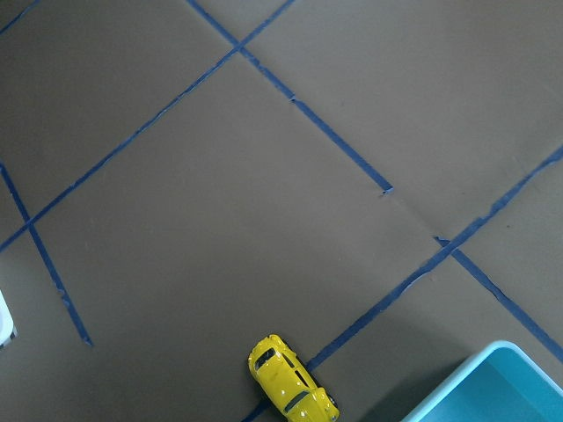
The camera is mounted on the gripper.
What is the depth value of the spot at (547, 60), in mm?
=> 463 millimeters, roughly.
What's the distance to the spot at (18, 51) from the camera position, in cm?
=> Looks like 71.4 centimeters.
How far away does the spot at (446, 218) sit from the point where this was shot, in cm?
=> Its depth is about 44.0 centimeters.
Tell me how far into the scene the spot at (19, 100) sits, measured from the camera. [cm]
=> Maybe 67.1 centimeters.
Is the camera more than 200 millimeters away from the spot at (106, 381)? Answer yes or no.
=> Yes.
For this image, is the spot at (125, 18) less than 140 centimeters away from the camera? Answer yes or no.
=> Yes.
